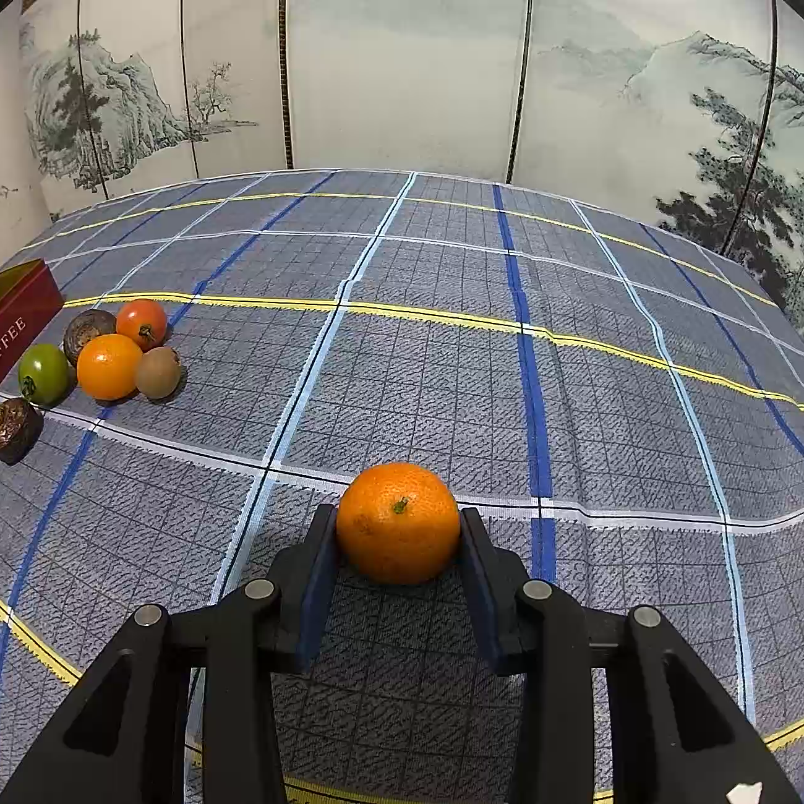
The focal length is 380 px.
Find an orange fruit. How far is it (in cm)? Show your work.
Pixel: (397, 514)
Endpoints: (336, 523), (459, 523)
Size in pixels = 459 - 336 = 123 px
True size ≈ 3.5 cm
Depth = focal length · true size / size in pixels = 380 · 3.5 / 123 = 10.8 cm
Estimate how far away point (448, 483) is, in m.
0.139
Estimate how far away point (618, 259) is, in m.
0.287
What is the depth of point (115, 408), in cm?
15.8
